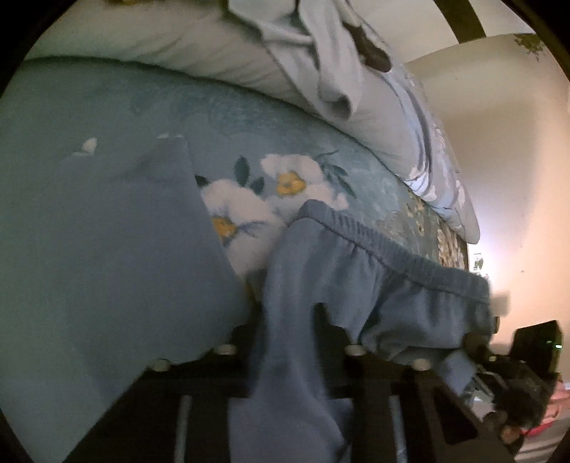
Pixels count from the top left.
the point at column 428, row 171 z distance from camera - 13 in
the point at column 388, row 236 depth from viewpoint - 10 in
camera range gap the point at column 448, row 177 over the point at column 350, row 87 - 10 in
